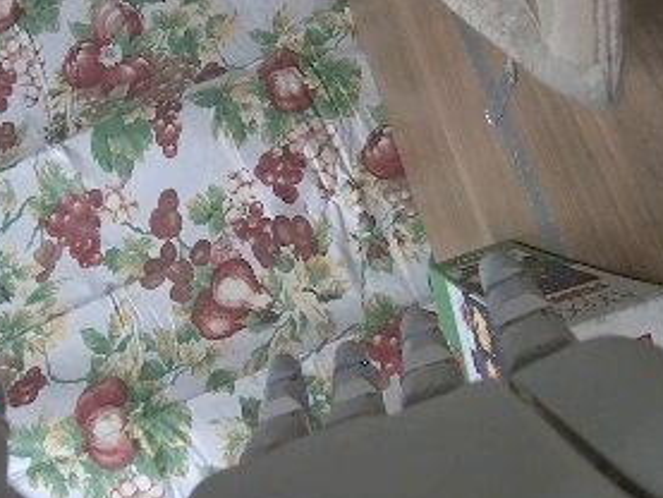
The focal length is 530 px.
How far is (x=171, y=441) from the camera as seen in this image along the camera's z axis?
0.506m

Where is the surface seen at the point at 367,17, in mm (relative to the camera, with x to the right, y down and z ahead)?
(33, -221, 586)

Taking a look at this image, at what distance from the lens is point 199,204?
61.8 cm

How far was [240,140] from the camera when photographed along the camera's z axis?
0.626 m

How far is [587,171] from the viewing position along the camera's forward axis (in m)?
0.250

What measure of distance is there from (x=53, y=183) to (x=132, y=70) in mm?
179

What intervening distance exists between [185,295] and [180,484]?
0.187 metres

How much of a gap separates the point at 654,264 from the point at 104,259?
0.559 m

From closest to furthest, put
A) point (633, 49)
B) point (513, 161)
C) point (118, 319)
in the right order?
point (633, 49) < point (513, 161) < point (118, 319)

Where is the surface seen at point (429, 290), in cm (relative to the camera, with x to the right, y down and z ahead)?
(10.1, 4.3, 58.7)

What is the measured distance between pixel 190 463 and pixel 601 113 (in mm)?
445

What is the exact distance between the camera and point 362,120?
633mm

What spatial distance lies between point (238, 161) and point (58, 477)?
37.4 cm

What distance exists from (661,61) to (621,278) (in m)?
0.087

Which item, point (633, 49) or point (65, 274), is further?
point (65, 274)

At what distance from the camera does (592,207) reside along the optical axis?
255 mm

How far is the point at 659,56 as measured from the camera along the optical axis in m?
0.192

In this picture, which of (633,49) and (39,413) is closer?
(633,49)

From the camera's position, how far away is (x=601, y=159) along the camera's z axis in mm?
238

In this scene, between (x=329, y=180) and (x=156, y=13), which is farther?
(x=156, y=13)

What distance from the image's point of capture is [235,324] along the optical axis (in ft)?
1.884

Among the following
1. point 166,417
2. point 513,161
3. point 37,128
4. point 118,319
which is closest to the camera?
point 513,161

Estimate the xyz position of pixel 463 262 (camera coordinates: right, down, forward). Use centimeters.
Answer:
(7.8, 0.9, 34.0)
